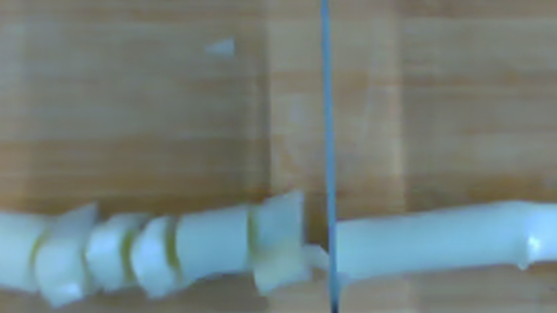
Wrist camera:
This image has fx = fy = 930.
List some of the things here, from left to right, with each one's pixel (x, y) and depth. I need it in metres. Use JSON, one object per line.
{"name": "white vegetable slice", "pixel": [62, 276], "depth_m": 0.294}
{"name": "white vegetable slice", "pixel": [109, 244], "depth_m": 0.296}
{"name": "white vegetable slice", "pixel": [157, 266], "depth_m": 0.295}
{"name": "white vegetable slice", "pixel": [218, 241], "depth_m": 0.296}
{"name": "white vegetable slice", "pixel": [278, 268], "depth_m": 0.303}
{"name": "white vegetable slice", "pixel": [278, 221], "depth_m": 0.301}
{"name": "peeled white vegetable", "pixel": [282, 258], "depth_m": 0.302}

